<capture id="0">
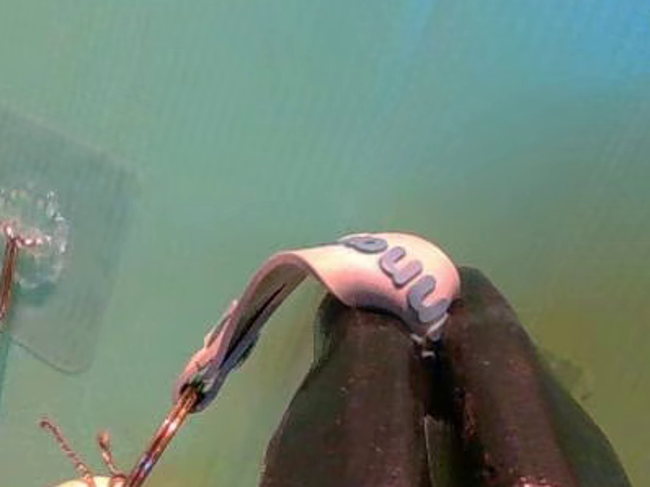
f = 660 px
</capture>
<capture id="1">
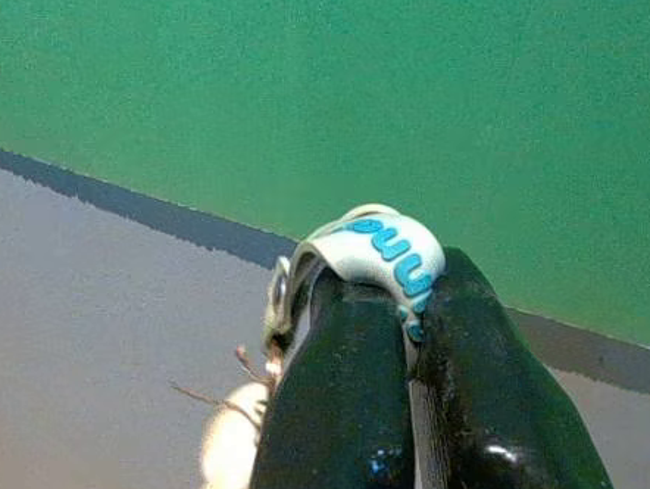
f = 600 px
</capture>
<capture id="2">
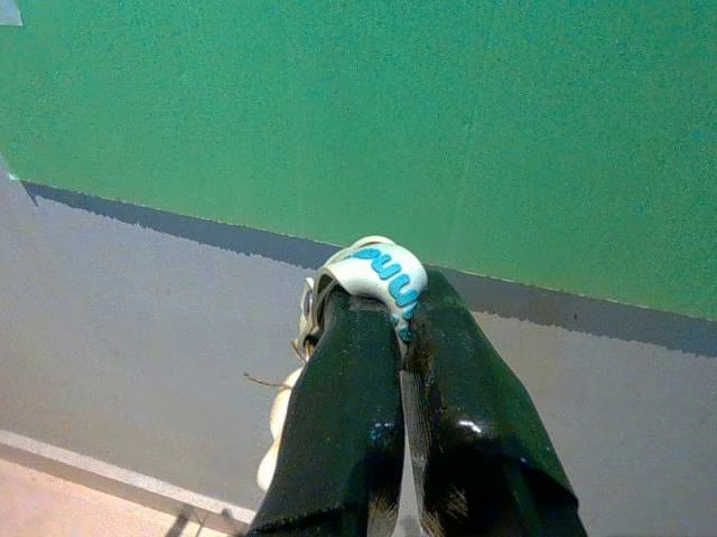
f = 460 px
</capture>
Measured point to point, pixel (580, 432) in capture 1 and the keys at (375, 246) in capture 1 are thirty-five millimetres apart.
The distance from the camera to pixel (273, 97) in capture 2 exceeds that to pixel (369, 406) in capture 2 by one hundred fifty-six millimetres.
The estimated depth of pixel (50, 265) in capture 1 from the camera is four hundred millimetres.
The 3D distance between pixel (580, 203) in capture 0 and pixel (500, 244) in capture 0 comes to fifteen millimetres.
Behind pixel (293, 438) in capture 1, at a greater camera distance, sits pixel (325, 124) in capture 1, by one hundred eighty-four millimetres.
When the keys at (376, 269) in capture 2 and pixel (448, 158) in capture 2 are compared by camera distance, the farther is pixel (448, 158) in capture 2.
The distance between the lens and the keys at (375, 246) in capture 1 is eighty-four millimetres.
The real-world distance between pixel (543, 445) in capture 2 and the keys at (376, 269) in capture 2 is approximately thirty-eight millimetres.
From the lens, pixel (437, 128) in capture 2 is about two hundred one millimetres away.
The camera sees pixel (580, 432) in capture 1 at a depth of sixty-four millimetres.
